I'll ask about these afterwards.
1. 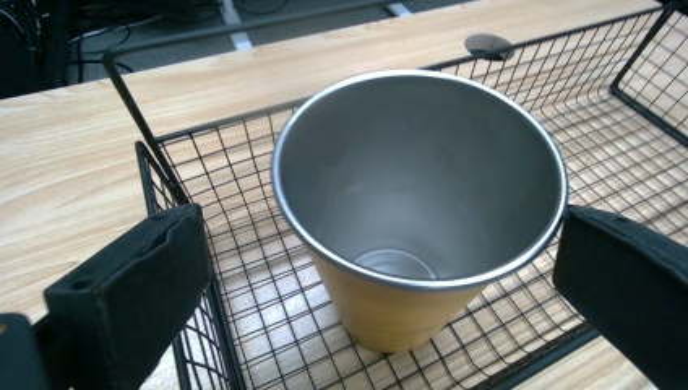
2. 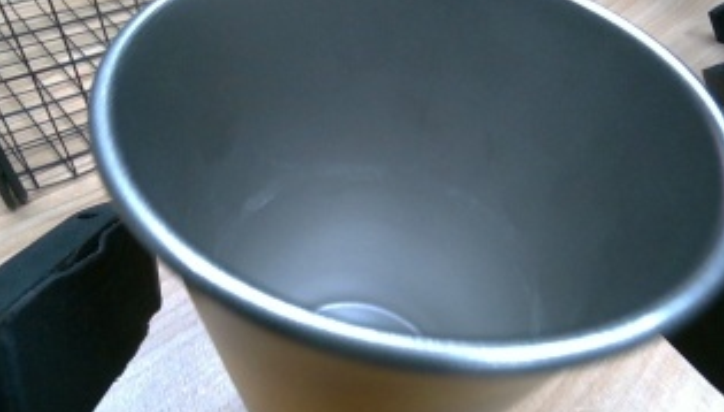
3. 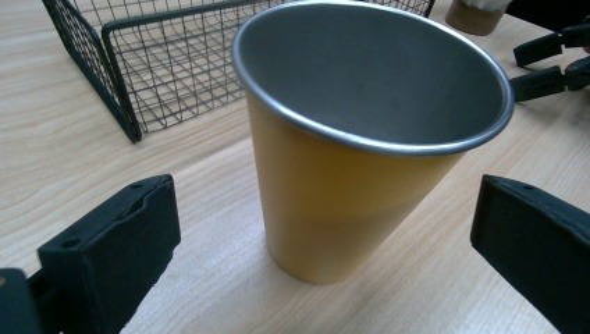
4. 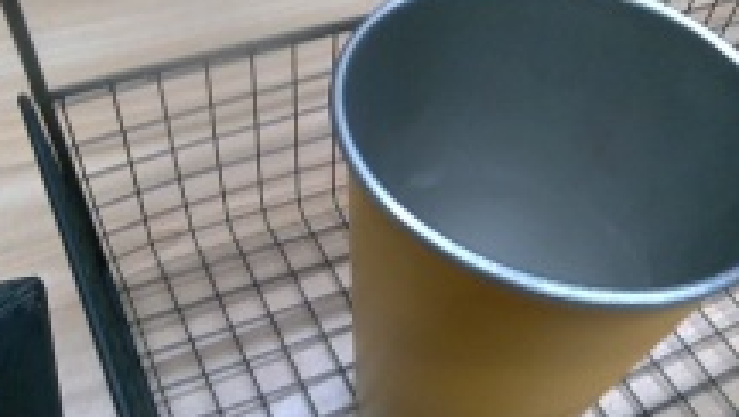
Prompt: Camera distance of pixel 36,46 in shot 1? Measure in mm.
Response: I'd say 1214 millimeters.

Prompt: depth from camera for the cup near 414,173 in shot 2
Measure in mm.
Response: Estimated at 123 millimeters.

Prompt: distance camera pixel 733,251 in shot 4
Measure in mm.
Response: I'd estimate 134 millimeters.

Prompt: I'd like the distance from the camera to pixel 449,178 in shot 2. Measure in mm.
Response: Somewhere near 120 millimeters.

